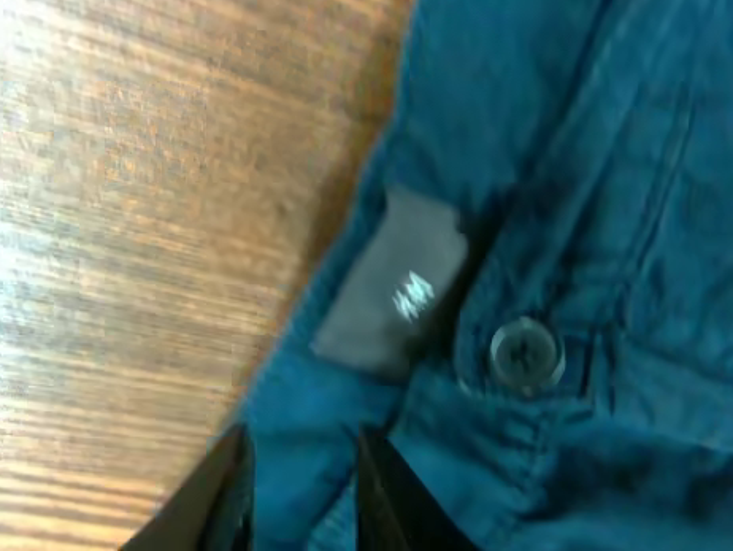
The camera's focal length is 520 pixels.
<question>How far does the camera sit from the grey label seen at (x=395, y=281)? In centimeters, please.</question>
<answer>11.7cm</answer>
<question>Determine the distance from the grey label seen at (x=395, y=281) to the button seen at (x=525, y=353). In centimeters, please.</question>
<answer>4.1cm</answer>
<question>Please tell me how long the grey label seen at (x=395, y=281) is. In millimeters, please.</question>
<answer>44mm</answer>
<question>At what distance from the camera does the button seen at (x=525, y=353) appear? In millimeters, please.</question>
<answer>129mm</answer>
